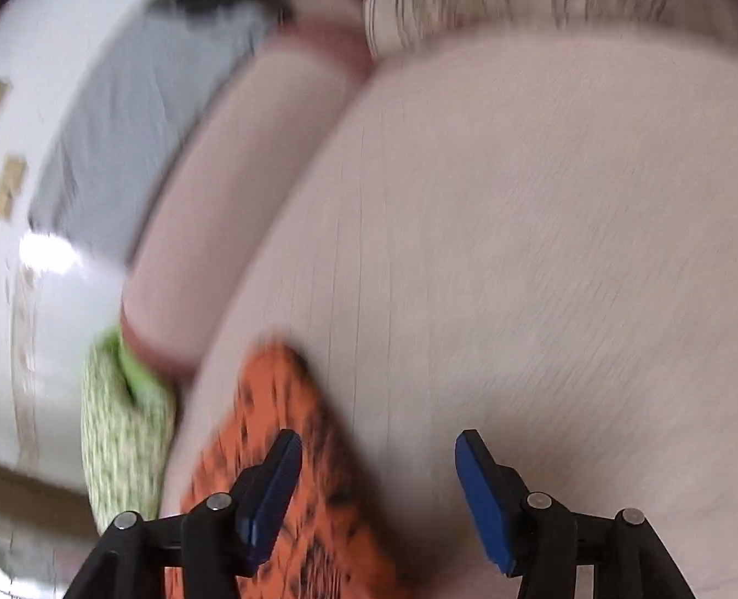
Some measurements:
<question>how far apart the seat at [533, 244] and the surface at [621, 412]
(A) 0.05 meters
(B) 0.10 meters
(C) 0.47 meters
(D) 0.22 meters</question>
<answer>B</answer>
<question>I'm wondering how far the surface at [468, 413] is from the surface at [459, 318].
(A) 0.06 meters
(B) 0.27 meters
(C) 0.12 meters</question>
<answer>A</answer>
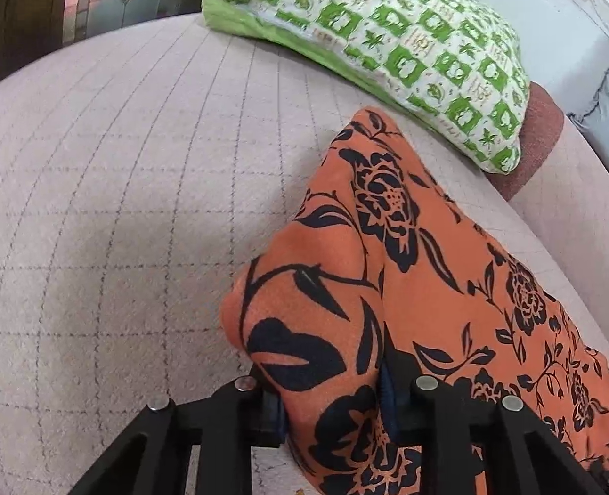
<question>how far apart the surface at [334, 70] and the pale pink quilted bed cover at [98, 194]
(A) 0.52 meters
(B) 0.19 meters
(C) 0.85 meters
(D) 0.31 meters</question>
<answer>D</answer>
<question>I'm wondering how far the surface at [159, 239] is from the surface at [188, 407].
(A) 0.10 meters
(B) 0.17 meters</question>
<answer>A</answer>
